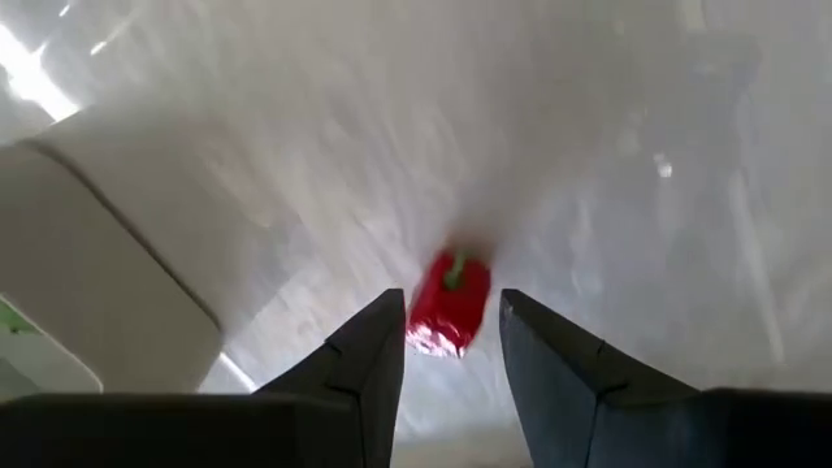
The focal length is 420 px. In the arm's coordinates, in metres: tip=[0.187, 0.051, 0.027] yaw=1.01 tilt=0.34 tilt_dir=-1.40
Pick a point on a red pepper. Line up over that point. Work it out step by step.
Red pepper: at (451, 294)
Spot straight below the gripper: (480, 230)
Gap right in the image ~ -0.006 m
Gap up in the image ~ -0.015 m
Image right, in the arm's axes = (cos(yaw), sin(yaw)) = (cos(1.01), sin(1.01)) = (0.532, 0.847)
Image up, in the arm's axes = (-sin(yaw), cos(yaw)) = (-0.847, 0.532)
Move = gap right * image right + gap up * image up = -0.006 * (0.532, 0.847) + (-0.015) * (-0.847, 0.532) = (0.010, -0.013) m
Target = tip + move = (0.187, 0.051) + (0.010, -0.013) = (0.197, 0.038) m
Length of the move = sqrt(0.010**2 + (-0.013)**2) = 0.016 m
Already lined up (within 0.02 m)? 0.016 < 0.02, so yes
